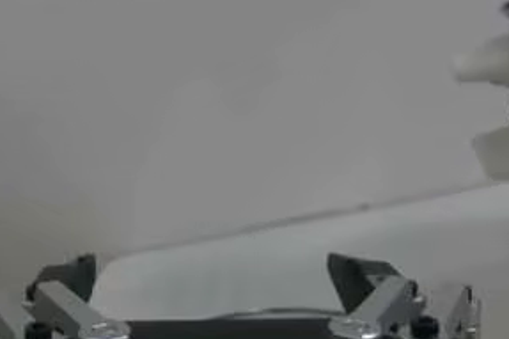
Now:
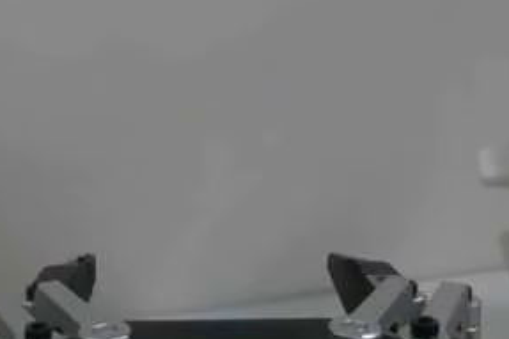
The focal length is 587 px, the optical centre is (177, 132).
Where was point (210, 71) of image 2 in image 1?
[178, 2]
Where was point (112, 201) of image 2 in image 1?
[84, 139]
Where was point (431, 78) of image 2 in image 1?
[399, 2]
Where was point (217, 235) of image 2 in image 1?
[190, 168]
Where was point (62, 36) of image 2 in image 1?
out of view
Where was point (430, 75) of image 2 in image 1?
out of view
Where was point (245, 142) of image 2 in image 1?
[216, 74]
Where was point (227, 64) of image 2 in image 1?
out of view
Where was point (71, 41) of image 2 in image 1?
out of view
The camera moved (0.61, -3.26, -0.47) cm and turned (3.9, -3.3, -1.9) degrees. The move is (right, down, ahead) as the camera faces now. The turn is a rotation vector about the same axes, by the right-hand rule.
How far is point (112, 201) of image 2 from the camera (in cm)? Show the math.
In image 1: (84, 139)
Lens distortion: small
With the camera's turn undone = (84, 139) rotated by (-3.9, 3.3, 1.9) degrees = (117, 176)
Disparity in y = 176 - 201 = -25 px
Pixels from centre = 176 - 132 = 44 px
Depth = (focal length * move down - pixels from centre * move ahead) / disparity = (587 * (-3.26) - 44 * (-0.47)) / (-25) = (-1913.62 - (-20.68)) / (-25) = -1892.94 / (-25) = 75.7 cm
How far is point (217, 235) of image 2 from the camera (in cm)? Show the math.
In image 1: (190, 168)
Lens distortion: small
With the camera's turn undone = (190, 168) rotated by (-3.9, 3.3, 1.9) degrees = (222, 209)
Disparity in y = 209 - 235 = -26 px
Pixels from centre = 209 - 132 = 77 px
Depth = (focal length * move down - pixels from centre * move ahead) / disparity = (587 * (-3.26) - 77 * (-0.47)) / (-26) = (-1913.62 - (-36.19)) / (-26) = -1877.43 / (-26) = 72.2 cm
